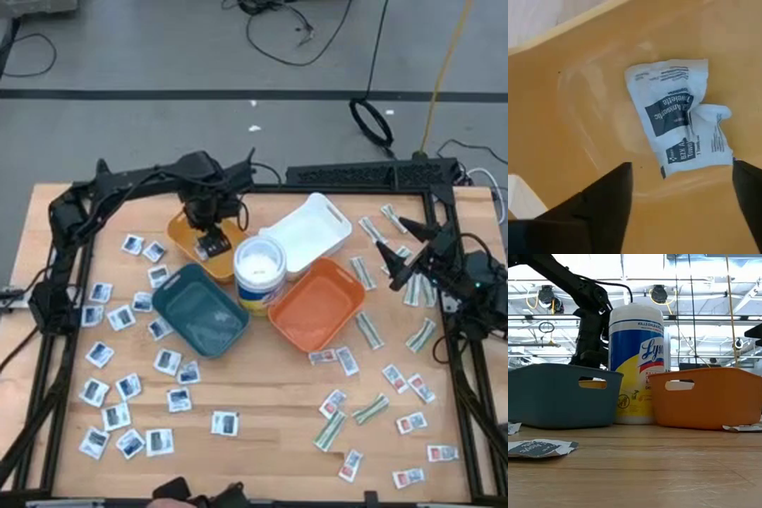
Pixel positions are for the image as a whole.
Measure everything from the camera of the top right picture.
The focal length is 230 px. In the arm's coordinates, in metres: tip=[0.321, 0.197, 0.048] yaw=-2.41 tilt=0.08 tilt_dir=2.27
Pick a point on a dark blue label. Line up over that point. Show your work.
Dark blue label: pixel (679, 116)
Spot straight below the gripper: (676, 135)
Offset right in the image ≈ 0.001 m
Offset up in the image ≈ 0.012 m
Image right, in the arm's axes = (cos(yaw), sin(yaw)) = (cos(-2.41), sin(-2.41)) = (-0.744, -0.668)
Image up, in the arm's axes = (-sin(yaw), cos(yaw)) = (0.668, -0.744)
Move = offset right · image right + offset up · image up = 0.001 · (-0.744, -0.668) + 0.012 · (0.668, -0.744) = (0.007, -0.010) m
New position = tip + move = (0.321, 0.197) + (0.007, -0.010) = (0.328, 0.187) m
Length of the move = √(0.007² + (-0.010)²) = 0.012 m
Already lined up (within 0.02 m)? 0.012 < 0.02, so yes
